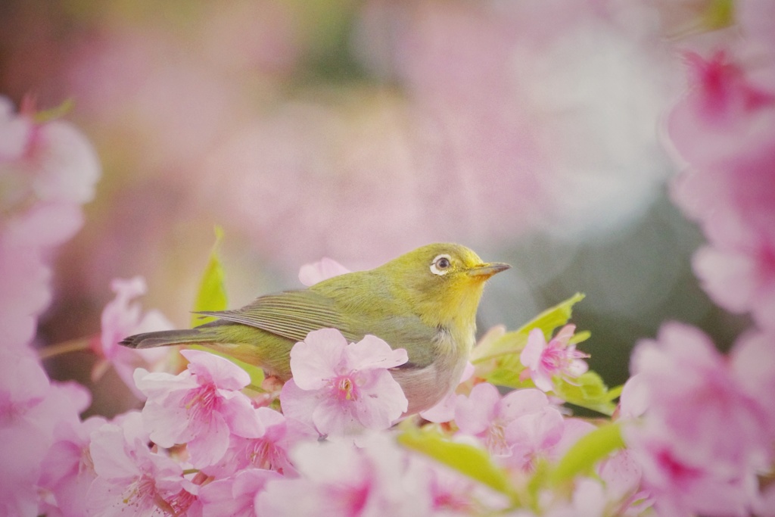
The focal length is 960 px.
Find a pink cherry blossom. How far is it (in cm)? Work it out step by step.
Position in the image: (343, 383)
Edge pixels: (287, 381), (400, 389)
Span in pixels = √((400 - 287)² + (389 - 381)²) = 113 px
Actual span ≈ 2.7 cm
Distance from the camera = focal length × actual span / span in pixels = 960 × 2.7 / 113 = 22.9 cm
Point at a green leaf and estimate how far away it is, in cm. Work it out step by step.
Position in the image: (219, 303)
Edge pixels: (216, 227), (256, 388)
Span in pixels = √((256 - 216)² + (388 - 227)²) = 166 px
Actual span ≈ 4.8 cm
Distance from the camera = focal length × actual span / span in pixels = 960 × 4.8 / 166 = 27.8 cm
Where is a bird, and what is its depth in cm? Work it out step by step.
Position in the image: (362, 308)
Edge pixels: (120, 342), (477, 308)
Span in pixels = √((477 - 120)² + (342 - 308)²) = 359 px
Actual span ≈ 10.9 cm
Distance from the camera = focal length × actual span / span in pixels = 960 × 10.9 / 359 = 29.1 cm
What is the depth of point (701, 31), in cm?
18.3
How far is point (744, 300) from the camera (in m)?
0.18
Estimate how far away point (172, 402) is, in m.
0.23
